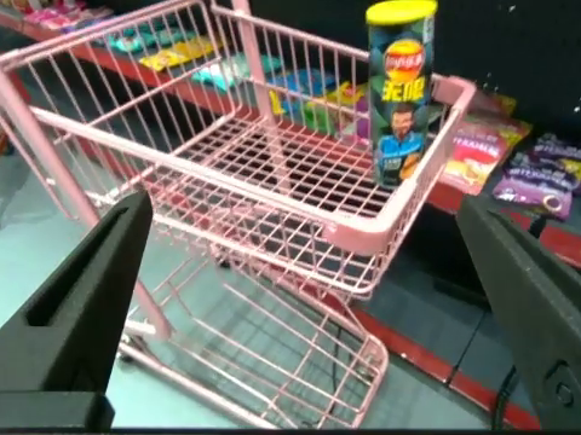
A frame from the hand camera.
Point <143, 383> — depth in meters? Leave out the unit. 0.896
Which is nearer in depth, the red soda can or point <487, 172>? no red soda can in view
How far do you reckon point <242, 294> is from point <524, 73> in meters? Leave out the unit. 0.801
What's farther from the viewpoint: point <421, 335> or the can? point <421, 335>
